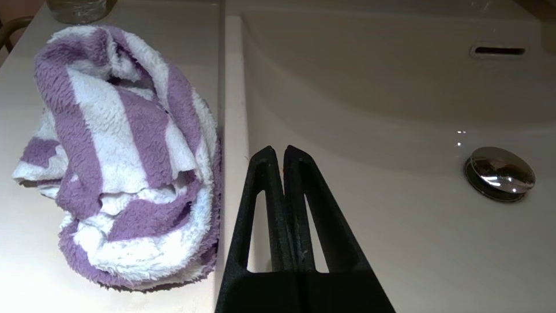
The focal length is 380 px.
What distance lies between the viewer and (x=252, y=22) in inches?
13.70

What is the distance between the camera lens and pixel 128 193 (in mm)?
213

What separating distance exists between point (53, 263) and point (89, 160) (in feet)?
0.23

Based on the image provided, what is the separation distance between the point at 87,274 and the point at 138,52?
145 millimetres

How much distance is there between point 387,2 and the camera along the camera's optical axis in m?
0.38

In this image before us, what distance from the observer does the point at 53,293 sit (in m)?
0.21

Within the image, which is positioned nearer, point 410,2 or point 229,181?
point 229,181

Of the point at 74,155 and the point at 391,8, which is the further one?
the point at 391,8

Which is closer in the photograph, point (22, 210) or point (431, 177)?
point (22, 210)

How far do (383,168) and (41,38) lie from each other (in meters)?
0.39

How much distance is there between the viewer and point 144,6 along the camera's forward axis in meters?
0.48

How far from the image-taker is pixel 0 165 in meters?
0.27

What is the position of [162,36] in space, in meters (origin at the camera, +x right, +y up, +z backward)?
(-0.134, 0.138, -0.431)

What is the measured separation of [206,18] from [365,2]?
200 millimetres

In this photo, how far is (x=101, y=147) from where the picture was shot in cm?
22.0

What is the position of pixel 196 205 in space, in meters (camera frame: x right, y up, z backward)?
(-0.047, -0.028, -0.212)

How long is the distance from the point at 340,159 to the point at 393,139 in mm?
75

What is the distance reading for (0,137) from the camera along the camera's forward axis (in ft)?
0.95

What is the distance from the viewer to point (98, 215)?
20.9cm

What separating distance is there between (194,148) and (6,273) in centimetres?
14.0

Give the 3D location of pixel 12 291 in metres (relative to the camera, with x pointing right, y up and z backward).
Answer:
(-0.158, -0.081, -0.206)
